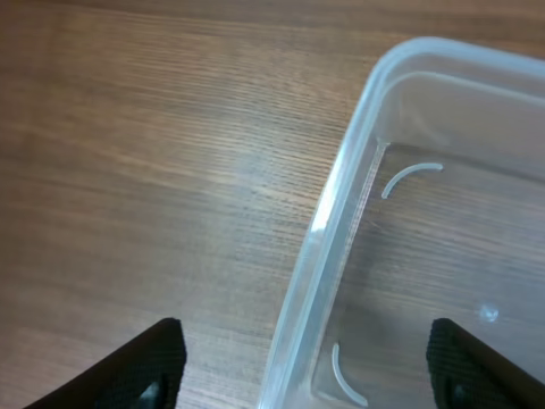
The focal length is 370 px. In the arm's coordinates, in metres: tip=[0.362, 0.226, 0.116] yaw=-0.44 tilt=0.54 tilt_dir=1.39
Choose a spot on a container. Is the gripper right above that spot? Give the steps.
Container: at (511, 243)
Going straight down, the gripper lands at: (340, 275)
Offset right in the picture ≈ 0.098 m
Offset up in the picture ≈ 0.021 m
Picture right, in the arm's axes = (cos(yaw), sin(yaw)) = (cos(-0.44), sin(-0.44)) = (0.905, -0.426)
Picture up, in the arm's axes = (-sin(yaw), cos(yaw)) = (0.426, 0.905)
Move = offset right × picture right + offset up × picture up = 0.098 × (0.905, -0.426) + 0.021 × (0.426, 0.905) = (0.098, -0.023) m
Target = tip + move = (0.362, 0.226) + (0.098, -0.023) = (0.460, 0.203) m
Distance to move = √(0.098² + (-0.023)²) = 0.101 m
Lined up (within 0.02 m)? 0.101 ≥ 0.02, so no
